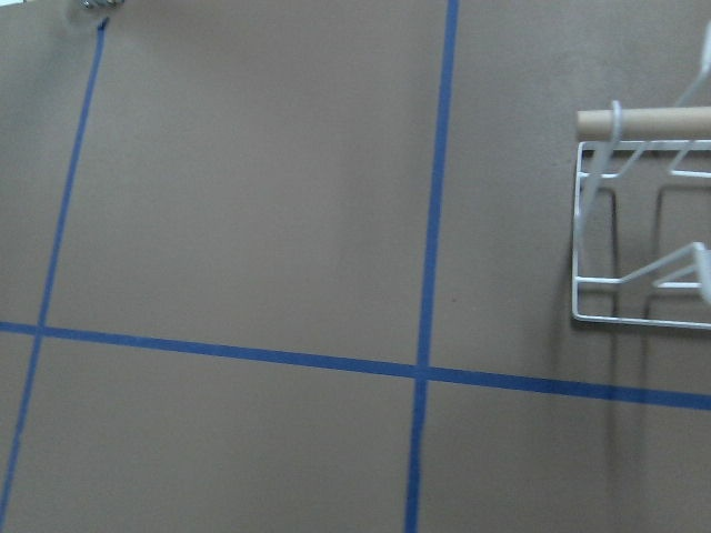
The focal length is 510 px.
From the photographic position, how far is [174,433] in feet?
1.46

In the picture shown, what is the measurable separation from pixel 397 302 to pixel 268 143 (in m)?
0.20

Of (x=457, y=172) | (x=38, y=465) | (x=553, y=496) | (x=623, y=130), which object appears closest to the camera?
(x=623, y=130)

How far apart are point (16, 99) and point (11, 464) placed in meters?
0.41

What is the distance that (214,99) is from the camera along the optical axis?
513mm

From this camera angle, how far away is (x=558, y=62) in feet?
1.34

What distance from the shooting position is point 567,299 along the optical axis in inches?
14.51

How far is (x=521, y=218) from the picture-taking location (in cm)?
39.2

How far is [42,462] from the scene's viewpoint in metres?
0.48

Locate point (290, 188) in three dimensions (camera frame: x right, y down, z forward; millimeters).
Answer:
(-60, -69, 463)

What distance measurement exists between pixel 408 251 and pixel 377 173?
0.247 feet

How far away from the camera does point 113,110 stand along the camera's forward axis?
55.4cm

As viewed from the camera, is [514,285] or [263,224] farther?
[263,224]

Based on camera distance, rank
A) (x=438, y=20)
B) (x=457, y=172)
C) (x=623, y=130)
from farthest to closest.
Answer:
1. (x=438, y=20)
2. (x=457, y=172)
3. (x=623, y=130)

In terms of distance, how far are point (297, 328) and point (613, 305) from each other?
242mm

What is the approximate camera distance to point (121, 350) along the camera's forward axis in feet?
1.58

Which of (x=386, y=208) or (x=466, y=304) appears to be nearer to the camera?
(x=466, y=304)

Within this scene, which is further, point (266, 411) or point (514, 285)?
point (266, 411)

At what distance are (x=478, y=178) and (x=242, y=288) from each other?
8.76 inches

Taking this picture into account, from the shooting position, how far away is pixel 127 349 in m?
0.48

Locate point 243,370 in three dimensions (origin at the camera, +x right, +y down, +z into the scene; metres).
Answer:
(-0.096, 0.090, 0.438)

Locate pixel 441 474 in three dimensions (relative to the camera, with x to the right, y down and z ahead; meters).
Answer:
(0.061, 0.151, 0.370)

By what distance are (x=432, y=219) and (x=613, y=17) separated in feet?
0.70
